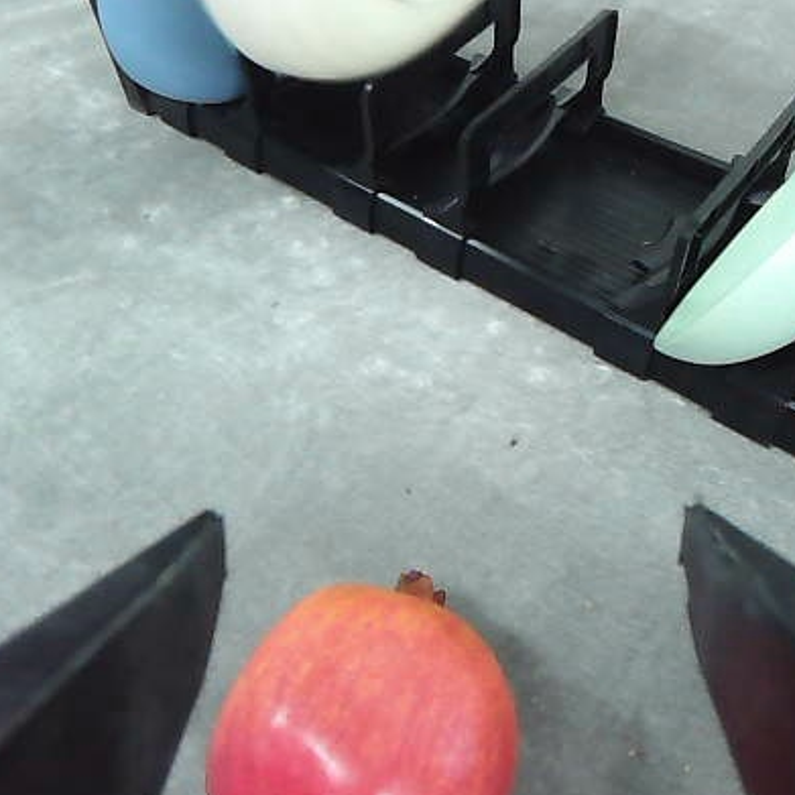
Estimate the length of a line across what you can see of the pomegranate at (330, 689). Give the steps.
Actual span ≈ 6.9 cm
Endpoints: (232, 689), (509, 689)
Span in pixels = 509 - 232 = 277 px
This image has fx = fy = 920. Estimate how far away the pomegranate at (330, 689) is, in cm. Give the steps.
Depth = focal length · actual span / span in pixels = 920 · 6.9 / 277 = 22.9 cm
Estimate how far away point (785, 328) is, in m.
0.249
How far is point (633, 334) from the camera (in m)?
0.346
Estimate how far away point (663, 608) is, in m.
0.297
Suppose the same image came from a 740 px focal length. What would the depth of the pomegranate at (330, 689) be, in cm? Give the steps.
Depth = focal length · actual span / span in pixels = 740 · 6.9 / 277 = 18.4 cm
